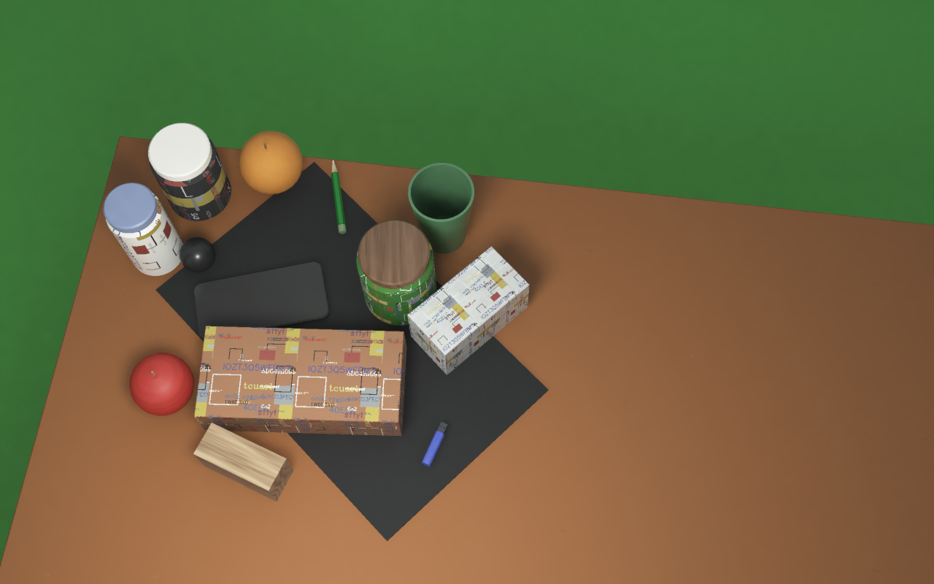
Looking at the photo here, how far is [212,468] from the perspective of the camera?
131.4cm

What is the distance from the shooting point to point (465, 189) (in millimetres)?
1365

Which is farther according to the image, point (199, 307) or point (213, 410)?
point (199, 307)

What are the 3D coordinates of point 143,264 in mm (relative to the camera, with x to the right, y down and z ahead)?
(-384, -32, 1386)

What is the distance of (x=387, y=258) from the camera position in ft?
4.23

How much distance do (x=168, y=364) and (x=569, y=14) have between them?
1.29 metres

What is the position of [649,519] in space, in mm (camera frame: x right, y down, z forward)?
(203, 253, 1301)

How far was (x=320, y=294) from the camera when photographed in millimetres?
1399

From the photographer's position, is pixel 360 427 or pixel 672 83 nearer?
pixel 360 427

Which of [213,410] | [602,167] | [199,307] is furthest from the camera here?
[602,167]

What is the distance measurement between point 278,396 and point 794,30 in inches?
56.77

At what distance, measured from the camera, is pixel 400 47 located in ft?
7.48

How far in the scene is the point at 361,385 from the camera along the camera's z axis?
4.278 feet

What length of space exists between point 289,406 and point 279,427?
40 mm

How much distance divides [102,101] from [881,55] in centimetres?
150.3

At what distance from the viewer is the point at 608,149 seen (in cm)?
218.6

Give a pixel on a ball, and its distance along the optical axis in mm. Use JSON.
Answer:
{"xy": [197, 254], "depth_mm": 1386}

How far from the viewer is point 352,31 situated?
7.528 ft

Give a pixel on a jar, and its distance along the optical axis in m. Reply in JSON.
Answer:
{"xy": [395, 270], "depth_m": 1.285}
